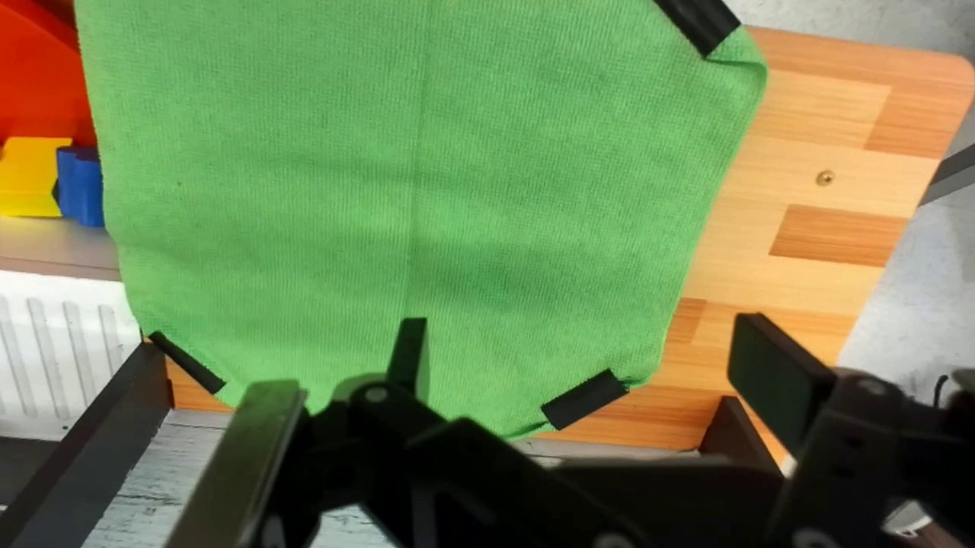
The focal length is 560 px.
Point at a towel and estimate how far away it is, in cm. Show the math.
Location: (382, 189)
Edge pixels: (105, 219), (706, 219)
Span in pixels = 706 - 105 = 601 px
Actual span: about 30.8 cm
Distance = focal length * actual span / span in pixels = 560 * 30.8 / 601 = 28.7 cm
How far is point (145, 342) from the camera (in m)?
0.325
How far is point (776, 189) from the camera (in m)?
0.281
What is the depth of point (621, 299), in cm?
30.8
